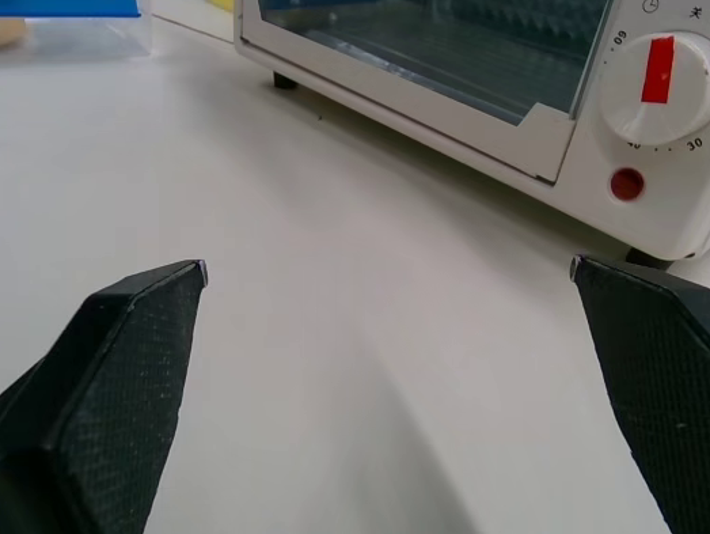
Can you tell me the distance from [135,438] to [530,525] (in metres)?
0.095

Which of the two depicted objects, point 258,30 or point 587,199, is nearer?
point 587,199

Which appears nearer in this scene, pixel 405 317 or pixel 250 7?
pixel 405 317

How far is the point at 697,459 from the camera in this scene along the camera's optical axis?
66mm

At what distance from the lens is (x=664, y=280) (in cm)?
7.9

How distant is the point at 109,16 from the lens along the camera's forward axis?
374 mm

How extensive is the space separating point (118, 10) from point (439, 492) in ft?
1.280

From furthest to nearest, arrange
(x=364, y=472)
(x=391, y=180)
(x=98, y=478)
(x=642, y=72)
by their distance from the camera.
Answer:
1. (x=391, y=180)
2. (x=642, y=72)
3. (x=364, y=472)
4. (x=98, y=478)

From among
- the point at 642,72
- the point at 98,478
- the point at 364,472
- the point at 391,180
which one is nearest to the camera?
the point at 98,478

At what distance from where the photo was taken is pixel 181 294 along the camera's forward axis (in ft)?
0.297

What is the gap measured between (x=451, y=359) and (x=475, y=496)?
0.049m

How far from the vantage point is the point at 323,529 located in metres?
0.121

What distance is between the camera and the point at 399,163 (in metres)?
0.311

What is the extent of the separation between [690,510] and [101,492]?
0.073 metres

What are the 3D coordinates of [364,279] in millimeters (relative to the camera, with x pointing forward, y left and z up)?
(206, -4, -4)

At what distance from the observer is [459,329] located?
0.185 meters

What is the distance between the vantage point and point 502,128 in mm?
239

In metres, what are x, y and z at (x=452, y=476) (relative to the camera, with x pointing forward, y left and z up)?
(0.135, -0.025, -0.052)

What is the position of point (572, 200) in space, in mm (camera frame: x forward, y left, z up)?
(223, -92, 28)

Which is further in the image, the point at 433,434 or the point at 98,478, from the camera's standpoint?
the point at 433,434

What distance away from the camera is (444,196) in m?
0.281

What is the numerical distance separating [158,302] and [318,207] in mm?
176

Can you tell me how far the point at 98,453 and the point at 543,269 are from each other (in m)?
0.201
